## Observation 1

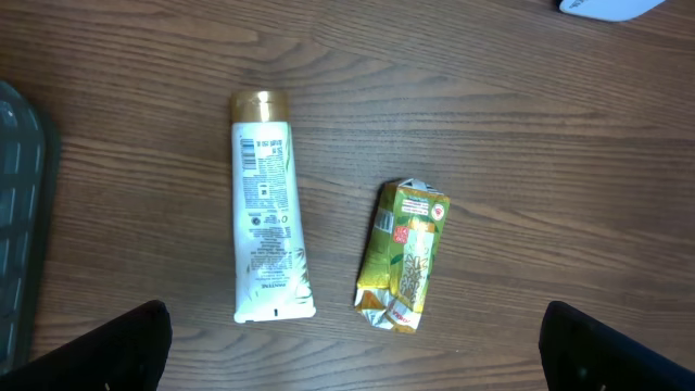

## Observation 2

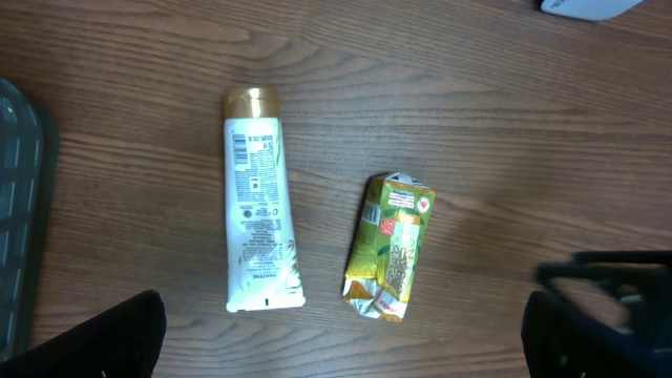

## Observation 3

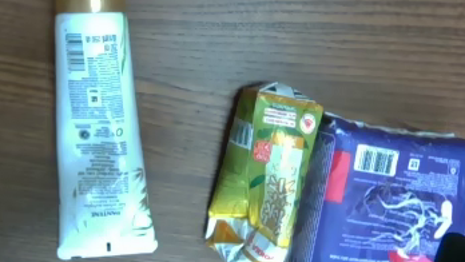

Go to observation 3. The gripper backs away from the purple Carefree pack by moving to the left.
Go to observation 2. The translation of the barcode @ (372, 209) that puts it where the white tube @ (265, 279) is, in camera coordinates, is 10 cm to the left, 7 cm down and 0 cm back.
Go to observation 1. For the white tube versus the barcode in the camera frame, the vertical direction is down.
